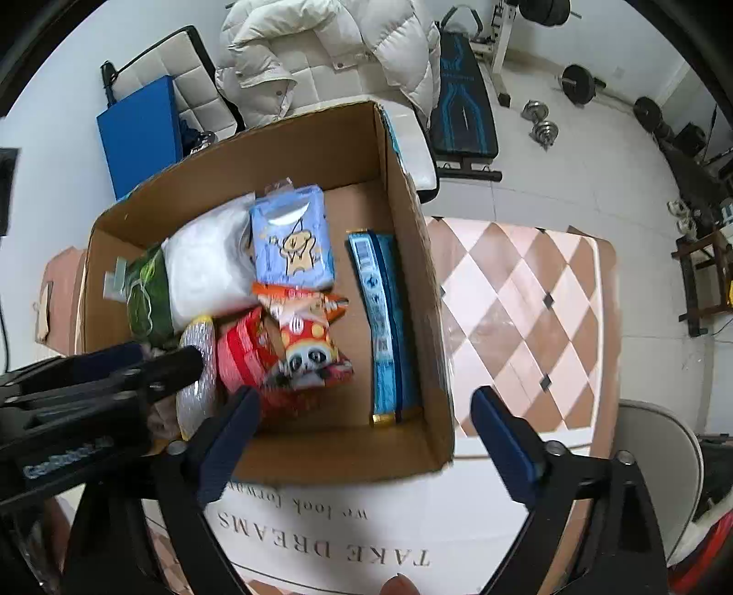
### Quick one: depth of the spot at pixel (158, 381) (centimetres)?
9.5 centimetres

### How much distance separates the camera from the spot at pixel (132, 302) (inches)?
8.8 inches

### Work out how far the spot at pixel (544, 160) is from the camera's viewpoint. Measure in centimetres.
96.2 centimetres

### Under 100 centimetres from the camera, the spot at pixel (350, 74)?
Yes

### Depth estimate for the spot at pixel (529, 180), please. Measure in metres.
0.958 metres

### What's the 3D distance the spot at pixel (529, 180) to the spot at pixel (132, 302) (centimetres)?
131.3 centimetres

